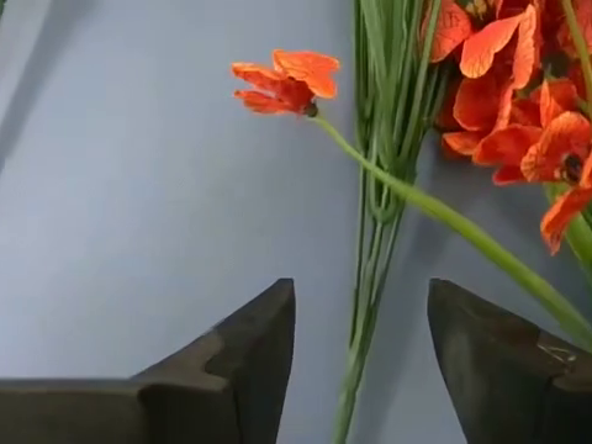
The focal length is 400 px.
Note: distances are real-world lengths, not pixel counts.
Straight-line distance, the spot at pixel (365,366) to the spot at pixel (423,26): 0.108 metres.
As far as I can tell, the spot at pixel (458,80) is 0.109 metres from the camera.
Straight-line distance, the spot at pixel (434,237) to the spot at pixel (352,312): 0.037 metres.
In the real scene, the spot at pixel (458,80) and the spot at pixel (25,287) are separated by 0.171 metres, point to point.
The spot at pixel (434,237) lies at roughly 0.126 metres from the camera.
